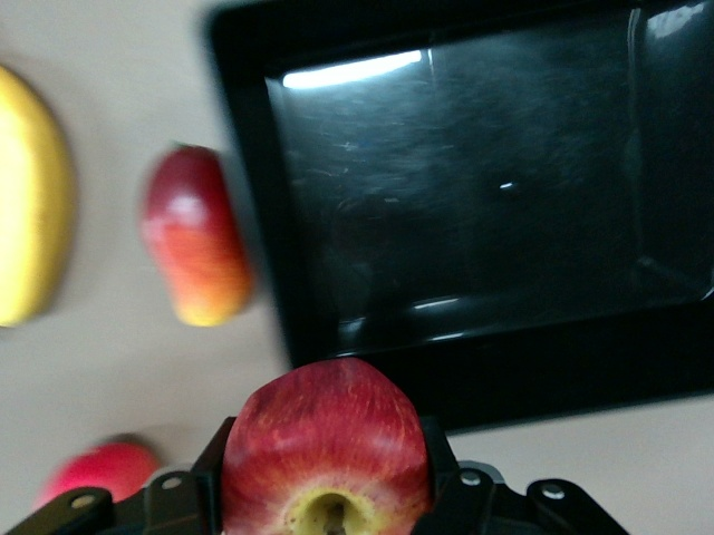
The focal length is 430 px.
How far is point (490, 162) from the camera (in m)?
0.300
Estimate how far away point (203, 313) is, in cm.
28.8
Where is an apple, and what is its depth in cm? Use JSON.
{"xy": [326, 454], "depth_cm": 12.1}
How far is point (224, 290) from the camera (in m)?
0.280
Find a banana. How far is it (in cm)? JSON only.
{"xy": [36, 162], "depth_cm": 27.3}
